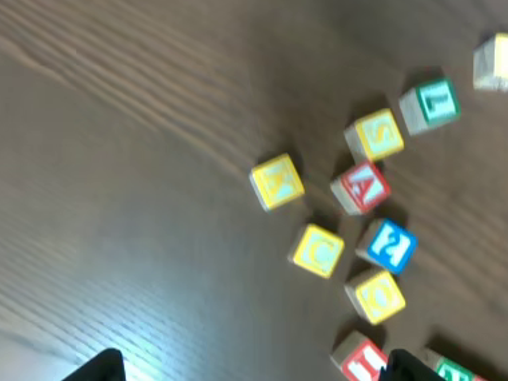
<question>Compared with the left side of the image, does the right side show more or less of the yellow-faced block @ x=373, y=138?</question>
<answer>more</answer>
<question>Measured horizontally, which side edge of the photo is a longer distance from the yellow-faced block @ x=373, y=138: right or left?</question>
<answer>left</answer>
